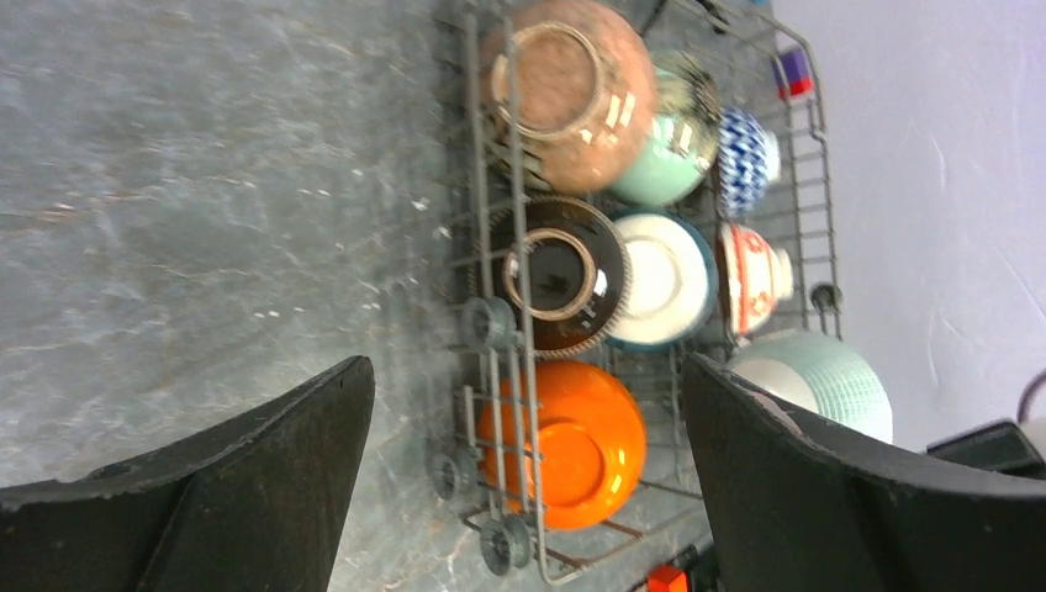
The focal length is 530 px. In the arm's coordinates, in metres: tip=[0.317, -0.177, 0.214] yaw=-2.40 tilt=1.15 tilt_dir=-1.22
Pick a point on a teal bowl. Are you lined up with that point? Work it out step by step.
Teal bowl: at (670, 167)
Where the gripper would land if it went straight down: (298, 363)
Error right in the image ≈ 0.215 m
Error up in the image ≈ 0.137 m
Image right, in the arm's axes = (cos(yaw), sin(yaw)) = (cos(-2.40), sin(-2.40)) = (-0.737, -0.675)
Image up, in the arm's axes = (-sin(yaw), cos(yaw)) = (0.675, -0.737)
Move = error right * image right + error up * image up = 0.215 * (-0.737, -0.675) + 0.137 * (0.675, -0.737) = (-0.066, -0.246) m
Target = tip + move = (0.317, -0.177) + (-0.066, -0.246) = (0.251, -0.423) m
Distance to move = sqrt((-0.066)^2 + (-0.246)^2) = 0.255 m
Lined up (within 0.02 m)? 0.255 >= 0.02, so no
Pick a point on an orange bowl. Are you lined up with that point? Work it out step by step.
Orange bowl: at (590, 426)
Where the gripper would land if it went straight down: (298, 363)
Error right in the image ≈ 0.144 m
Error up in the image ≈ -0.038 m
Image right, in the arm's axes = (cos(yaw), sin(yaw)) = (cos(-2.40), sin(-2.40)) = (-0.737, -0.675)
Image up, in the arm's axes = (-sin(yaw), cos(yaw)) = (0.675, -0.737)
Move = error right * image right + error up * image up = 0.144 * (-0.737, -0.675) + (-0.038) * (0.675, -0.737) = (-0.132, -0.069) m
Target = tip + move = (0.317, -0.177) + (-0.132, -0.069) = (0.185, -0.246) m
Distance to move = sqrt((-0.132)^2 + (-0.069)^2) = 0.149 m
Lined up (within 0.02 m)? 0.149 >= 0.02, so no
